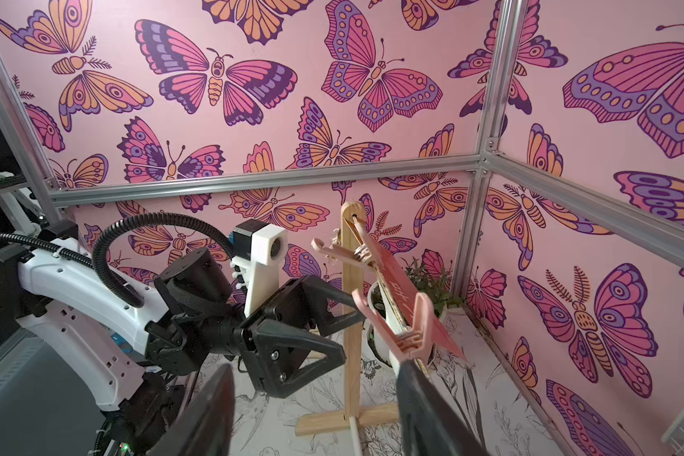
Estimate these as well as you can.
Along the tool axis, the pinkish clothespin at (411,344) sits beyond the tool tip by 6 centimeters.
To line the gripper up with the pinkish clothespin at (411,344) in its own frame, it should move 6 centimeters right and 5 centimeters down.
